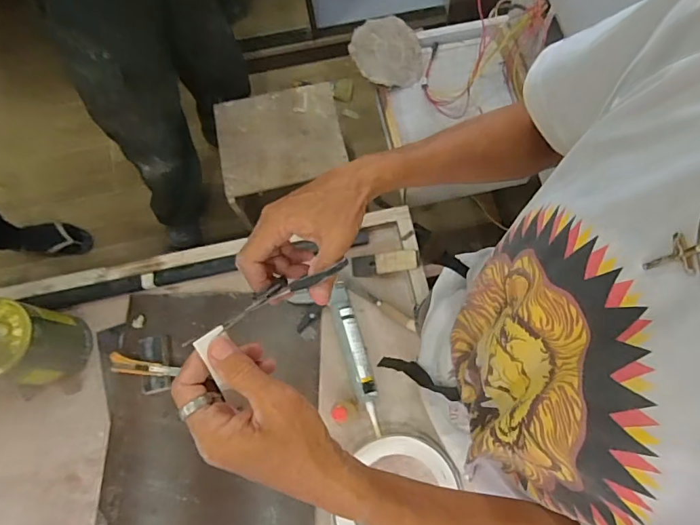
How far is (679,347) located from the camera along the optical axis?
19.6cm

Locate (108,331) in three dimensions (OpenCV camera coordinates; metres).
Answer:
(-0.571, 0.164, 1.124)

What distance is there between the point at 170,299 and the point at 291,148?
0.515 metres

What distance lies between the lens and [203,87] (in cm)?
139.0

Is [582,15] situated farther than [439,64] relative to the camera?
No

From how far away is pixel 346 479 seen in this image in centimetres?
29.7

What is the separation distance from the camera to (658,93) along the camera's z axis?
232 millimetres

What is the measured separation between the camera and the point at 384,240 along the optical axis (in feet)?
3.715

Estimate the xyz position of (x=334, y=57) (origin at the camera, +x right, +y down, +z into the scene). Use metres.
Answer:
(-0.055, -0.794, 1.759)

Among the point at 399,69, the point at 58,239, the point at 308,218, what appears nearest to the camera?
the point at 308,218

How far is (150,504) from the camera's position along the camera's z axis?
1.000m

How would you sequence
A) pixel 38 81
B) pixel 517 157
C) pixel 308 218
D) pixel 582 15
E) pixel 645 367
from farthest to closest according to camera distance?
pixel 38 81
pixel 582 15
pixel 517 157
pixel 308 218
pixel 645 367

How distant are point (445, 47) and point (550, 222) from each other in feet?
3.265

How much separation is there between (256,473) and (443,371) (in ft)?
1.026

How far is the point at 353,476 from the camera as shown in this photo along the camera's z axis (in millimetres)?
303

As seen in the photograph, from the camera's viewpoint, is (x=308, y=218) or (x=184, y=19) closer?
(x=308, y=218)

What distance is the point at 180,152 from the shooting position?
1280 millimetres

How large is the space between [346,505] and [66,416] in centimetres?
105.5

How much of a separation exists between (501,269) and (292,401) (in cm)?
19.2

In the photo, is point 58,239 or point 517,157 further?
point 58,239

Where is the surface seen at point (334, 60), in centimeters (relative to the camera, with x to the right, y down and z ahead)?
(-5.5, -78.6, 175.9)

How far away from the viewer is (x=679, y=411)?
195 millimetres

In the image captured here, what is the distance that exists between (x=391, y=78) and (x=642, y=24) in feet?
2.763
